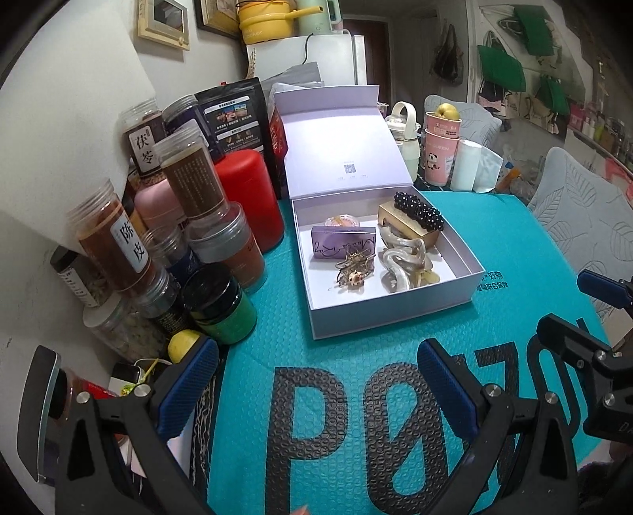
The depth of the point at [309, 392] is 9.1 in.
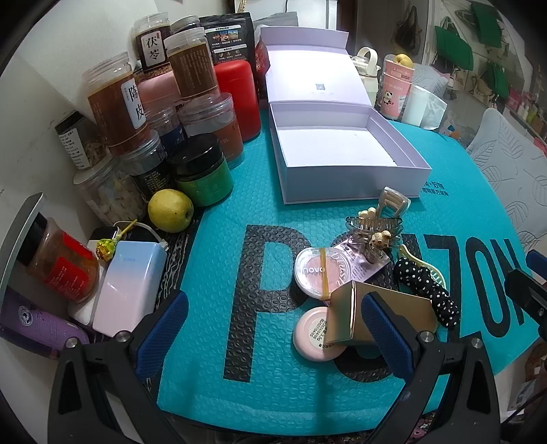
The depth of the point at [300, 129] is 15.1 in.
